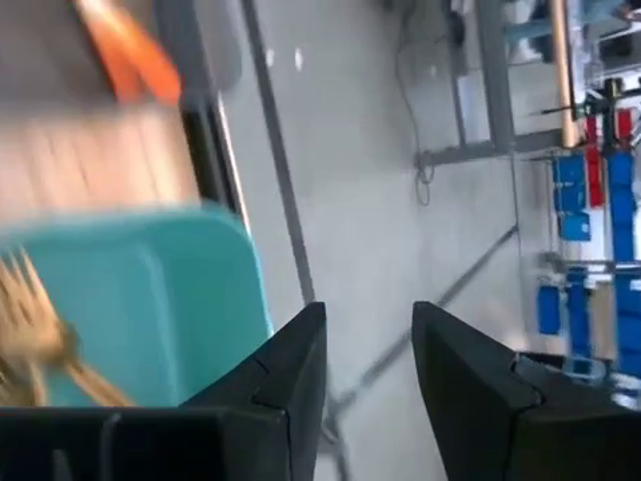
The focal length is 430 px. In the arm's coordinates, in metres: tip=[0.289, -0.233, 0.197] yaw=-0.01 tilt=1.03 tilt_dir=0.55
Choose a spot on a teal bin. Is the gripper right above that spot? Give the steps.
Teal bin: at (139, 307)
Where the gripper would land: (49, 303)
Error right in the picture ≈ 0.056 m
Error up in the picture ≈ -0.003 m
Picture right, in the arm's axes = (cos(yaw), sin(yaw)) = (cos(-0.01), sin(-0.01)) = (1.000, -0.010)
Picture up, in the arm's axes = (-sin(yaw), cos(yaw)) = (0.010, 1.000)
Move = error right × picture right + error up × picture up = 0.056 × (1.000, -0.010) + (-0.003) × (0.010, 1.000) = (0.056, -0.004) m
Goal = tip + move = (0.289, -0.233) + (0.056, -0.004) = (0.345, -0.237) m
Distance to move = √(0.056² + (-0.004)²) = 0.056 m
Lined up (within 0.02 m)? 0.056 ≥ 0.02, so no
